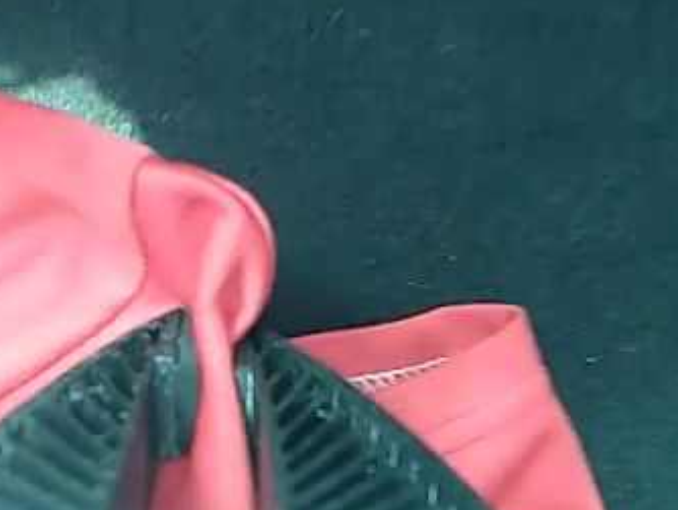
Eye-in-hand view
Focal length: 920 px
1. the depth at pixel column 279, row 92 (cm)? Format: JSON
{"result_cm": 21.2}
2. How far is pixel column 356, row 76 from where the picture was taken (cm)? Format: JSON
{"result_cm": 21.2}
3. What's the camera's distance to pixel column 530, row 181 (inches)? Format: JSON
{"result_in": 8.4}
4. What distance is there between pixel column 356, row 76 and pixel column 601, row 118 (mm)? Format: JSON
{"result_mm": 56}
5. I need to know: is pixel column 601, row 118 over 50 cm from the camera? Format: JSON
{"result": false}
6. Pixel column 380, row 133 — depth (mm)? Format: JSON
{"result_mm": 213}
